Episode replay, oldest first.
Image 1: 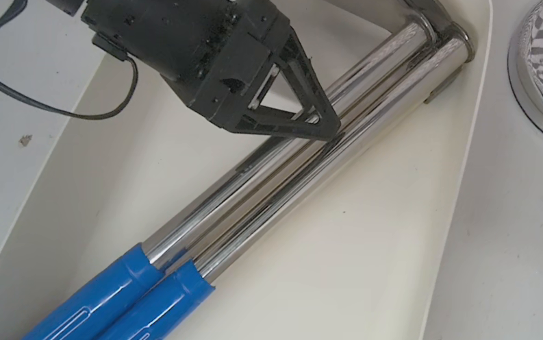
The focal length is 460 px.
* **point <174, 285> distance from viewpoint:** 30.3 cm
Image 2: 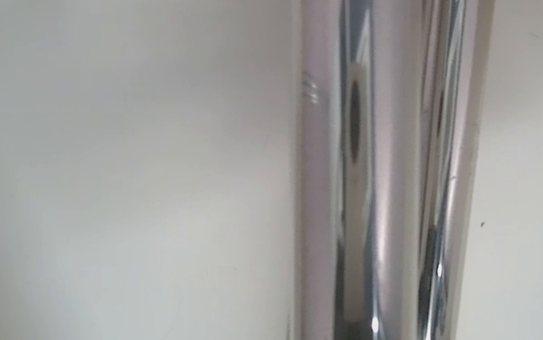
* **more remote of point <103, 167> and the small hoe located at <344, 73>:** Point <103, 167>
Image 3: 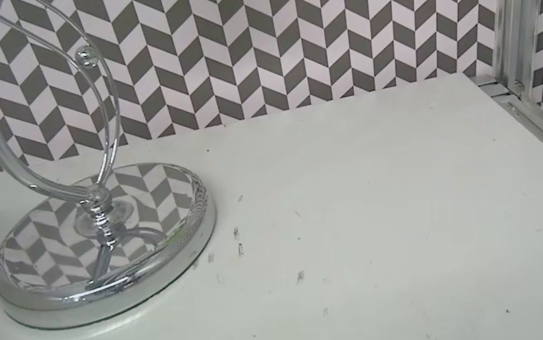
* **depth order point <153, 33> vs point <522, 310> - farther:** Point <153, 33>
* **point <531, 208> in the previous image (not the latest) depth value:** 16.1 cm
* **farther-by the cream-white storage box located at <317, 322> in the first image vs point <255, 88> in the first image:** 7.7 cm
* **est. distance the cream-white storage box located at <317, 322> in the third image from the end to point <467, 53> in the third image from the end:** 21.4 cm
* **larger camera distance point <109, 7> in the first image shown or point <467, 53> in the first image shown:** Point <467, 53> in the first image shown
